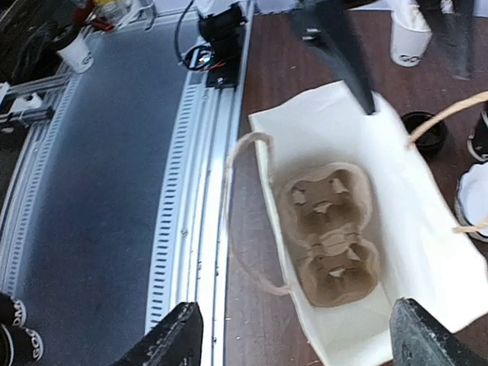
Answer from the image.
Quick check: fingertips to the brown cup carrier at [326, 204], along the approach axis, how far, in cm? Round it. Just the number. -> 26
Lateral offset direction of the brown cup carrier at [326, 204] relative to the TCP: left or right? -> right
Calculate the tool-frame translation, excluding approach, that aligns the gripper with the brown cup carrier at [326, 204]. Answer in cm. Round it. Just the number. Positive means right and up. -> [4, -12]
